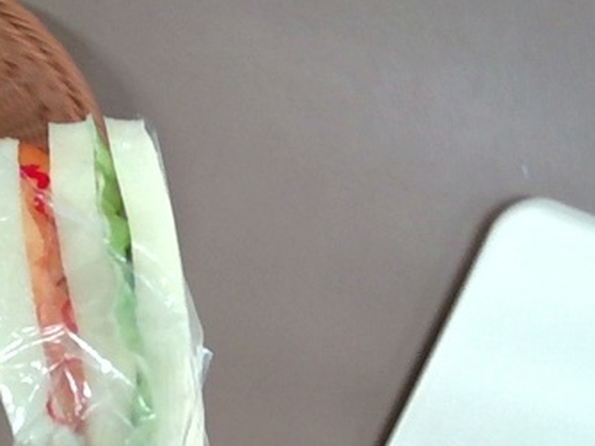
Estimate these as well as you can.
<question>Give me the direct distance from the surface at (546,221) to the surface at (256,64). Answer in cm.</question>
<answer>23.8 centimeters</answer>
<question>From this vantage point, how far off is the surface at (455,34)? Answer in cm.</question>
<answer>49.4 centimeters</answer>
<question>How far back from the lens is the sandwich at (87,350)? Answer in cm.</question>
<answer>12.5 centimeters</answer>
